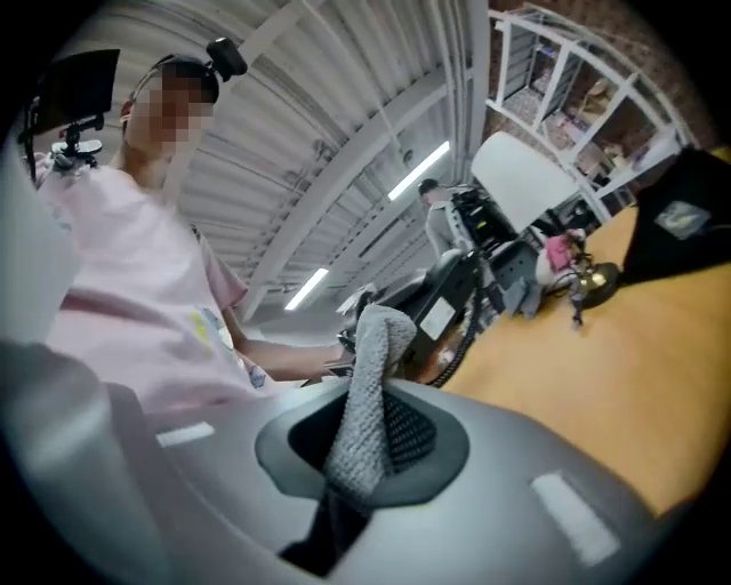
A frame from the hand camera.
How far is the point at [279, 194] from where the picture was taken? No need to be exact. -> 191 cm.
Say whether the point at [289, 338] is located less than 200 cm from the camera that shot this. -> No.
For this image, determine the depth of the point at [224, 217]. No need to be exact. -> 163 cm.
